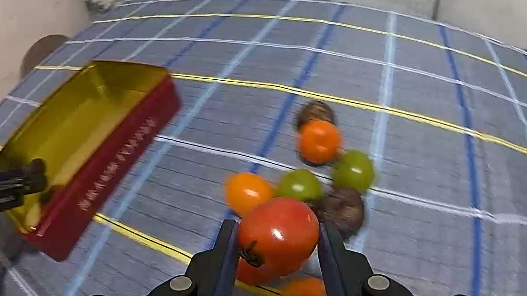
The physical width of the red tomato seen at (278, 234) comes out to 3.3 centimetres.
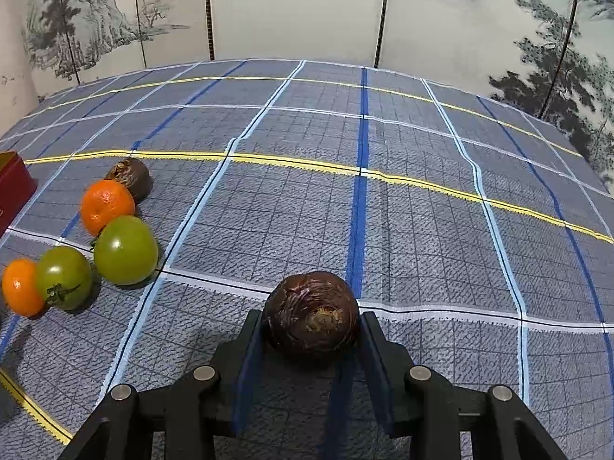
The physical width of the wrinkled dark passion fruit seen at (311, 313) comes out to 3.7 centimetres.
